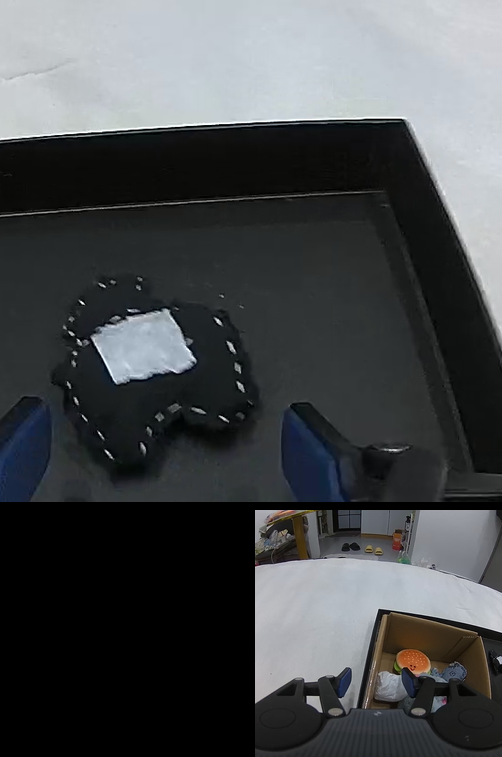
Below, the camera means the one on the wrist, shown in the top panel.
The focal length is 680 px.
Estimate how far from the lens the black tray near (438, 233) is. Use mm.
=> about 207 millimetres
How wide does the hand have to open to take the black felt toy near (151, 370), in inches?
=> about 2.0 inches
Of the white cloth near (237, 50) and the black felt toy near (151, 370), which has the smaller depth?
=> the black felt toy
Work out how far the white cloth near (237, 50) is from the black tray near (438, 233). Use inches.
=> about 7.0 inches
